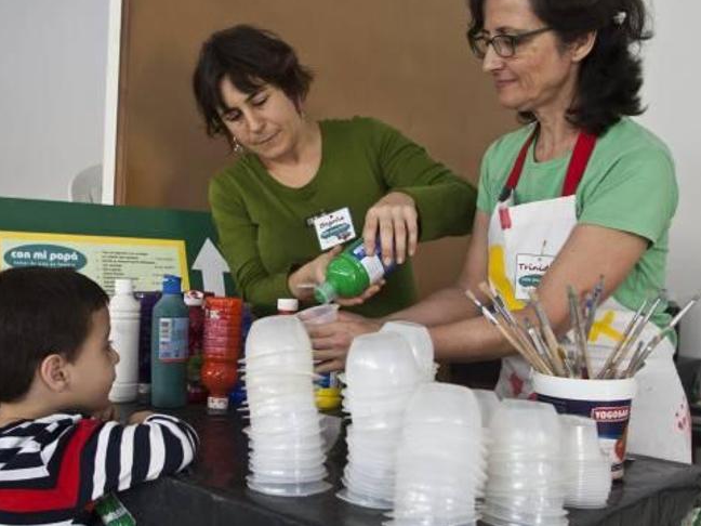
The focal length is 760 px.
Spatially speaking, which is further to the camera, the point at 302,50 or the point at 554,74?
the point at 302,50

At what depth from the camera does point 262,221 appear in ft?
5.00

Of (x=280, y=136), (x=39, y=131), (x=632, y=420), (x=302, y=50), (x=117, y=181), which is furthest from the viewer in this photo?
(x=39, y=131)

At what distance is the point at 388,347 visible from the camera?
0.75m

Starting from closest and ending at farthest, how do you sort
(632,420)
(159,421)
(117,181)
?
1. (159,421)
2. (632,420)
3. (117,181)

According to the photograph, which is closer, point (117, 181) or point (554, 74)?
point (554, 74)

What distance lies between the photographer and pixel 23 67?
5280 mm

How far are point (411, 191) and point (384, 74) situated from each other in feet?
4.22

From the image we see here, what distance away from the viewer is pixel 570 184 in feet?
3.98

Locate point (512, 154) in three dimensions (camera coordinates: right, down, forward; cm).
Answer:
(29, -19, 138)

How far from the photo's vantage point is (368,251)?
3.68ft

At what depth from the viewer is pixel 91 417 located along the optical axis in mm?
1047

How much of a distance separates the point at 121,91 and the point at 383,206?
0.92m

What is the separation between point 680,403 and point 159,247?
104cm

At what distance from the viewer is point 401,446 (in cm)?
69

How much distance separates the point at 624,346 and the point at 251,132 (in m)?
0.83

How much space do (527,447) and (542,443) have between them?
0.05ft

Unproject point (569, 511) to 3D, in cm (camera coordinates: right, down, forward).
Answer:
(21, 24, 74)

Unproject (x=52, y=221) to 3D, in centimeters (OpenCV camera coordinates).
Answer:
(-59, -8, 149)

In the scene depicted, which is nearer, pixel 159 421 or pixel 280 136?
pixel 159 421

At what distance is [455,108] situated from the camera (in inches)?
112

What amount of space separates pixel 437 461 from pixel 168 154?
139 cm

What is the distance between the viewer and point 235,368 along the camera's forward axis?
3.90 feet
